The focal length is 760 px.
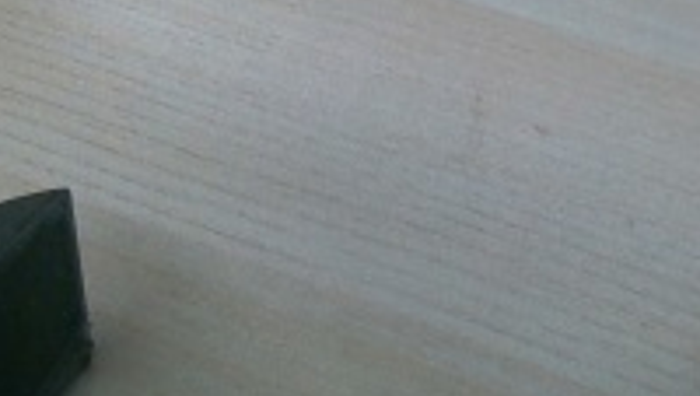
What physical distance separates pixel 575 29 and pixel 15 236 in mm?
87

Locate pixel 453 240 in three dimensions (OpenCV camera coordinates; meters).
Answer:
(0.015, 0.006, 0.106)

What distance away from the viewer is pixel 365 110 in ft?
0.38

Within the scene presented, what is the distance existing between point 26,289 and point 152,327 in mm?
31

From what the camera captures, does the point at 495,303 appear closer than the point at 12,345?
No

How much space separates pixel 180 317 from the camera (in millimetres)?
103

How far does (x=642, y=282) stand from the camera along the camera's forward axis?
0.10 meters

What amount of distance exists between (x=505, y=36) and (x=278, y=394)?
0.210ft

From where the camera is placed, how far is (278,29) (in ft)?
0.40

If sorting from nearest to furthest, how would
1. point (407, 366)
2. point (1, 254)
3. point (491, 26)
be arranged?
point (1, 254) → point (407, 366) → point (491, 26)

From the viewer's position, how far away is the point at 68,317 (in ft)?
0.27

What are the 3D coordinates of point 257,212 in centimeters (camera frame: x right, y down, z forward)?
(-1.3, 0.2, 10.9)

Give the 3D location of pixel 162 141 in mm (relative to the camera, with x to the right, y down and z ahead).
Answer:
(-27, -8, 114)

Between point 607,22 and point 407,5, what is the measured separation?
1.27 inches

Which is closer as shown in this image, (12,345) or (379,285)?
(12,345)

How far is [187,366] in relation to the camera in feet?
0.33

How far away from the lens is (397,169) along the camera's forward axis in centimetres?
11.0

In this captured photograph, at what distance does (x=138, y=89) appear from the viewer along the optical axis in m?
0.12

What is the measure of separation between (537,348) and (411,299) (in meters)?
0.02

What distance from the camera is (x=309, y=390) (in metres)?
0.10

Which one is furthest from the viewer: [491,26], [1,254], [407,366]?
[491,26]

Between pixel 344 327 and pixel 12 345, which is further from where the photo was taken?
pixel 344 327
